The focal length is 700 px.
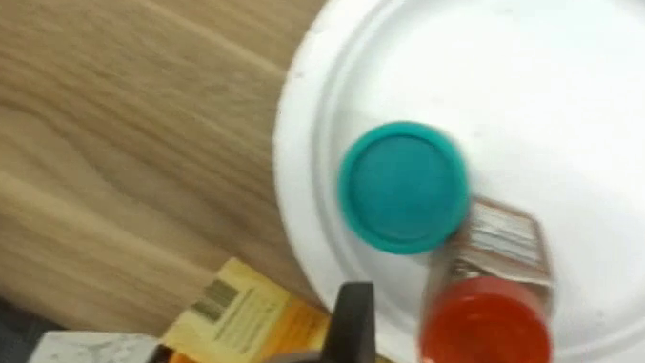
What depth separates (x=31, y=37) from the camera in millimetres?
338

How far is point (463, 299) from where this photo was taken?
0.208m

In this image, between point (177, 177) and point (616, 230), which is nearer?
point (616, 230)

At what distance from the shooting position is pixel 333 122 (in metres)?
0.310

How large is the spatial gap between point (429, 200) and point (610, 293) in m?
0.117

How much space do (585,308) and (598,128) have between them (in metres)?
0.087

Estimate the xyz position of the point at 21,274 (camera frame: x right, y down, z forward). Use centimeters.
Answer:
(-14.7, 4.7, 37.4)

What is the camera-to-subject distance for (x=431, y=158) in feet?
0.840

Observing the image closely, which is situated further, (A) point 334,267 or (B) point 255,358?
(A) point 334,267

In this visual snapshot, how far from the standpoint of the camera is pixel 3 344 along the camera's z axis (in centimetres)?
53.6

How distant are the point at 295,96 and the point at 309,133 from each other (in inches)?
0.66

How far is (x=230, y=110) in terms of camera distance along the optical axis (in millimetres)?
328

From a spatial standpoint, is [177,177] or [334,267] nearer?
[334,267]

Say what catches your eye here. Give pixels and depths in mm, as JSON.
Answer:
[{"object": "reddish-orange bottle", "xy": [487, 341], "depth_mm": 206}, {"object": "white plate", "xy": [611, 102], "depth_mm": 288}]

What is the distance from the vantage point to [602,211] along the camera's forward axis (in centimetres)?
30.2

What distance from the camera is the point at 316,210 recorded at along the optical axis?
0.317 m

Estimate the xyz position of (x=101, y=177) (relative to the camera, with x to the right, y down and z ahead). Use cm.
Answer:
(-10.2, -0.1, 35.0)

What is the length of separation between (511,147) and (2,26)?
9.13 inches
